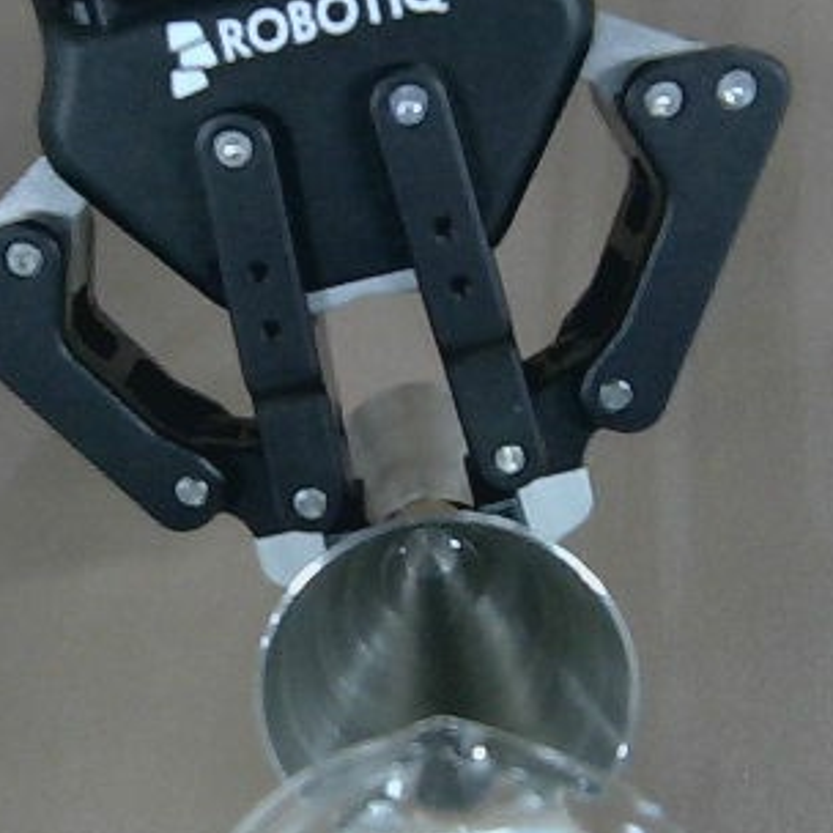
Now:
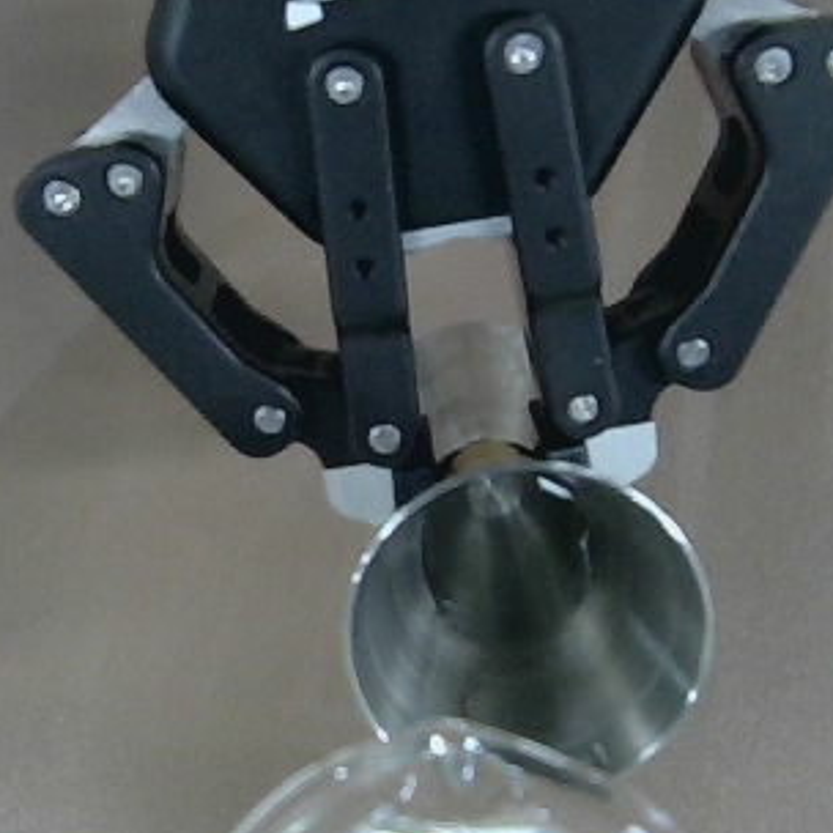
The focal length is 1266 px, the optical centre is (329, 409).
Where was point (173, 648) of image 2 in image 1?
[152, 762]
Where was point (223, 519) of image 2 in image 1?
[195, 624]
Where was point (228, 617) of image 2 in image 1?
[206, 727]
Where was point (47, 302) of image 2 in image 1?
[7, 416]
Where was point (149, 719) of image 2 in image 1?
out of view
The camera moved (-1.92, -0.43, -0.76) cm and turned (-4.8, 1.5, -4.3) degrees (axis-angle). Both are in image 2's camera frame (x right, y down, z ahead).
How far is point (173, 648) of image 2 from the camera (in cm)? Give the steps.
Match in image 1: (152, 762)
Lens distortion: small
Without the rotation = (152, 762) rotated by (4.8, -1.5, 4.3) degrees = (100, 636)
Parallax in x = 100 - 173 = -73 px
Pixels from centre = 100 - 329 = -229 px
Depth = (focal length * move right - pixels from centre * move ahead) / parallax = (1266 * (-1.92) - (-229) * (-0.76)) / (-73) = (-2430.72 - 174.04) / (-73) = -2604.76 / (-73) = 35.7 cm
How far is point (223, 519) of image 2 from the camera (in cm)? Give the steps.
Match in image 1: (195, 624)
Lens distortion: small
Without the rotation = (195, 624) rotated by (4.8, -1.5, 4.3) degrees = (151, 505)
Parallax in x = 151 - 223 = -72 px
Pixels from centre = 151 - 329 = -178 px
Depth = (focal length * move right - pixels from centre * move ahead) / parallax = (1266 * (-1.92) - (-178) * (-0.76)) / (-72) = (-2430.72 - 135.28) / (-72) = -2566 / (-72) = 35.6 cm
